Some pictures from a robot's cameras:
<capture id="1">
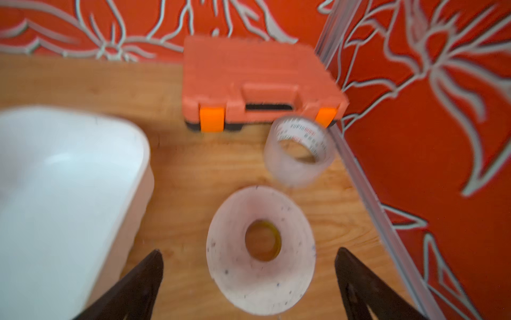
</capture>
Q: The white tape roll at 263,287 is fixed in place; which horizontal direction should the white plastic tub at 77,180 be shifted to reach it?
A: Right
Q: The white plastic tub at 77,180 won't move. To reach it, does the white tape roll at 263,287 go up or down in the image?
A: Up
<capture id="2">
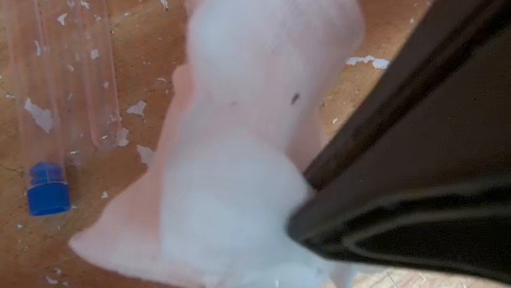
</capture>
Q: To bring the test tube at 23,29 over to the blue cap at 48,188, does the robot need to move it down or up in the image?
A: Down
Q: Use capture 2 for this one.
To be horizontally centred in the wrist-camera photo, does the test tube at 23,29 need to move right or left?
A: Right
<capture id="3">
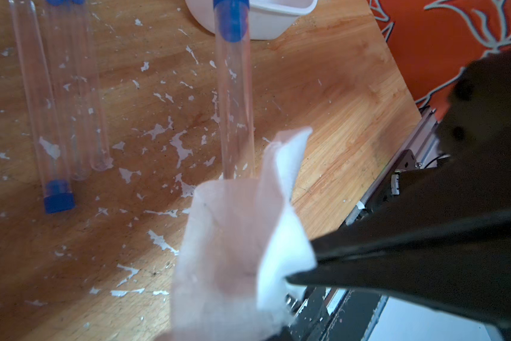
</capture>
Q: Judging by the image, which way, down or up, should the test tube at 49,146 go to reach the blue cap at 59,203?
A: Down
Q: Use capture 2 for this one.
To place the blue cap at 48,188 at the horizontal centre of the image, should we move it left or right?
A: Right
